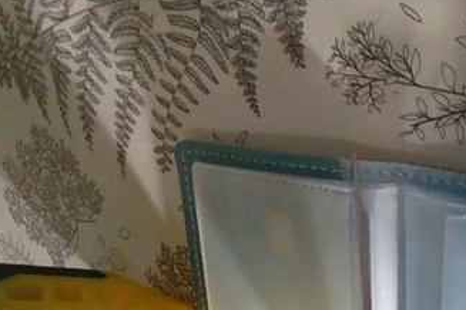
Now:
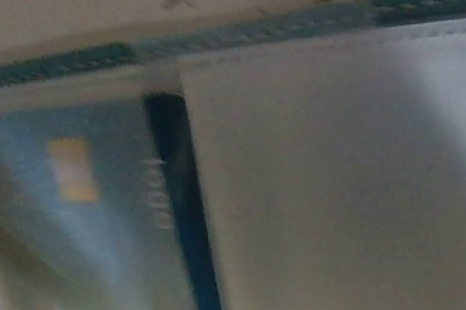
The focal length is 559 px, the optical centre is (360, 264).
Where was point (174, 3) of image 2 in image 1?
[410, 134]
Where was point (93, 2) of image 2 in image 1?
[347, 115]
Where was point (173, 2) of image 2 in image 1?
[409, 133]
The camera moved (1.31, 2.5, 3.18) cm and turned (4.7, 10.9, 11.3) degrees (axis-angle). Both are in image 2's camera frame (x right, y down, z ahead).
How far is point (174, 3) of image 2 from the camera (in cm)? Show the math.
Match in image 1: (410, 134)
Lens distortion: small
Without the rotation = (410, 134) rotated by (-4.7, -10.9, -11.3) degrees = (282, 184)
Disparity in y = 184 - 3 = 181 px
Pixels from centre = 184 - 264 = -80 px
Depth = (focal length * move down - pixels from centre * move ahead) / disparity = (559 * 2.5 - (-80) * 3.18) / 181 = (1397.5 - (-254.4)) / 181 = 1651.9 / 181 = 9.1 cm
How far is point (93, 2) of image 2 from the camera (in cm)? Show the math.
Match in image 1: (347, 115)
Lens distortion: small
Without the rotation = (347, 115) rotated by (-4.7, -10.9, -11.3) degrees = (216, 176)
Disparity in y = 176 - 2 = 174 px
Pixels from centre = 176 - 264 = -88 px
Depth = (focal length * move down - pixels from centre * move ahead) / disparity = (559 * 2.5 - (-88) * 3.18) / 174 = (1397.5 - (-279.84)) / 174 = 1677.34 / 174 = 9.6 cm
